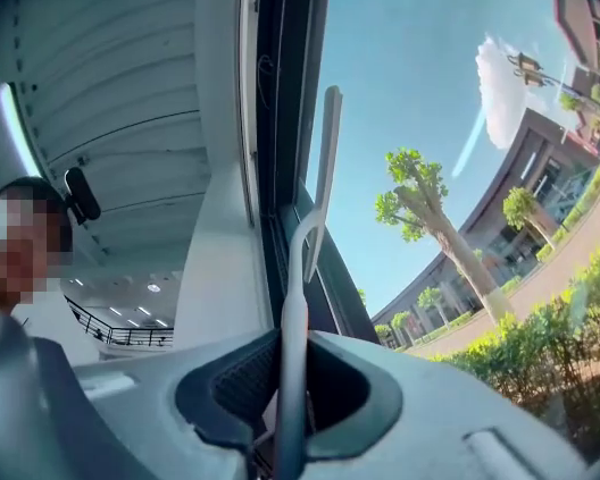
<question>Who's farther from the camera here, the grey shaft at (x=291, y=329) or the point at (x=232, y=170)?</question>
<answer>the point at (x=232, y=170)</answer>
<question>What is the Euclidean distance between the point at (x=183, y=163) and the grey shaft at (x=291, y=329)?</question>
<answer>61 inches</answer>
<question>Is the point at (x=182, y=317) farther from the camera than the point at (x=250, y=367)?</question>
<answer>yes</answer>
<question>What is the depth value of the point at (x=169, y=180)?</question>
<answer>47 inches</answer>
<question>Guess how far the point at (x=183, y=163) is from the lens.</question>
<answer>45 inches</answer>
